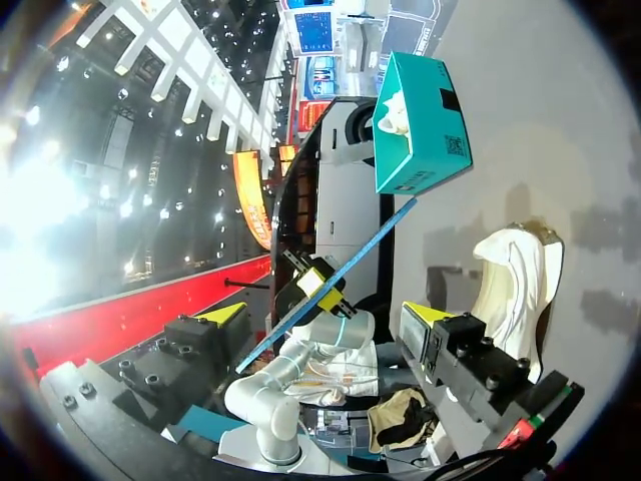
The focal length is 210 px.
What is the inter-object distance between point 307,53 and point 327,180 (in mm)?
6301

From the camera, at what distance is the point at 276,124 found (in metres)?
7.114

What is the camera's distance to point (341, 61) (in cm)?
534.6

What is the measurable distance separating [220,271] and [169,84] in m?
6.096

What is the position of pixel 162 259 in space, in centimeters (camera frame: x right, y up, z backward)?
(-429.4, -74.2, -448.0)

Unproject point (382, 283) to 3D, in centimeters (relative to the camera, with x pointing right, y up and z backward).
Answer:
(75.9, -66.2, -259.0)

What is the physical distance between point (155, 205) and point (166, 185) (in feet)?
2.078

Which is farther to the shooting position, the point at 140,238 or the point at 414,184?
the point at 140,238

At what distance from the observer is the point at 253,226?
6.894 m

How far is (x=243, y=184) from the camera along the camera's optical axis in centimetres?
678.9

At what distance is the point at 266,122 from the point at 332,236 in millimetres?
6520

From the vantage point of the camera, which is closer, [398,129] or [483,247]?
[483,247]

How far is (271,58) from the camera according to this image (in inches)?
250.77

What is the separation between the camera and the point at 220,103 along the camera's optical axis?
18.309ft

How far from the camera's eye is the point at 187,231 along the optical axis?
5.324m

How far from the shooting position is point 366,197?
261.1 cm

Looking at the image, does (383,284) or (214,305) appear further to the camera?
(214,305)
